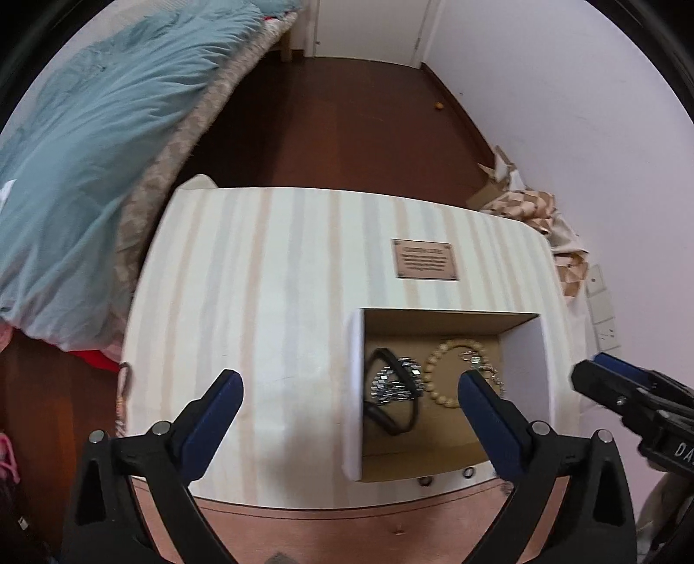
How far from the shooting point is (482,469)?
20.9cm

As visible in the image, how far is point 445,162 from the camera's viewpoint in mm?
1052

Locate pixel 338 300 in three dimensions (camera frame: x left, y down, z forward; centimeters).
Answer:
(1.0, 0.5, 26.2)

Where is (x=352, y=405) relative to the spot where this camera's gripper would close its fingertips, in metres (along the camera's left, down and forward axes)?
(-0.003, 0.036, 0.030)

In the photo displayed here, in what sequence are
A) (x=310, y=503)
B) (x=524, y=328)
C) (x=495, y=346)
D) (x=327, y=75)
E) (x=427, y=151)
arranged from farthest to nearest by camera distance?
(x=327, y=75) > (x=427, y=151) > (x=495, y=346) > (x=524, y=328) > (x=310, y=503)

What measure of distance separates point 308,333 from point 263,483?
0.15m

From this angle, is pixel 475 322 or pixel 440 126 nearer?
pixel 475 322

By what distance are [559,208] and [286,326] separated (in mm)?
984

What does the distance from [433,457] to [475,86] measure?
1652 mm

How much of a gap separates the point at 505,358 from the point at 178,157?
58.5cm

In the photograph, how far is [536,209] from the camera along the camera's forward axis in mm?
593

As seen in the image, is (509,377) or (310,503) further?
(509,377)

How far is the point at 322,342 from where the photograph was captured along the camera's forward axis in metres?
0.24

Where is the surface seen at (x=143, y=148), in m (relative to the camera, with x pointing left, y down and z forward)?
(0.292, -0.208, 0.251)

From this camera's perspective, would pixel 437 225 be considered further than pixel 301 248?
Yes

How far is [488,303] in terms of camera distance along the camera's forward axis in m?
0.28

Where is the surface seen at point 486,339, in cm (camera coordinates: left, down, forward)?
(-14.9, 4.9, 26.0)

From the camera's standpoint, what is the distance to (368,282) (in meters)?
0.27

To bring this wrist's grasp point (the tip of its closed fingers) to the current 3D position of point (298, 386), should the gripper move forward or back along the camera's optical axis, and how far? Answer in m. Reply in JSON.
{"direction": "forward", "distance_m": 0.096}

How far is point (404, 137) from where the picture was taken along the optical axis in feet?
3.56

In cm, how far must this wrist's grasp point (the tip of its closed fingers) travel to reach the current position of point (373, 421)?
12.2

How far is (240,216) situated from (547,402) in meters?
0.38

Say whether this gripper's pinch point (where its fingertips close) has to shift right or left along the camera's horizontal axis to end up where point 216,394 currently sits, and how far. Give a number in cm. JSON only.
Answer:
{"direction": "left", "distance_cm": 4.9}

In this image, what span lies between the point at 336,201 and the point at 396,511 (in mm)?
346

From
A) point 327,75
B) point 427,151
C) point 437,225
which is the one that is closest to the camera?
point 437,225

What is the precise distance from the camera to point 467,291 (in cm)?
28.4

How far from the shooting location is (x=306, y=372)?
0.762 ft
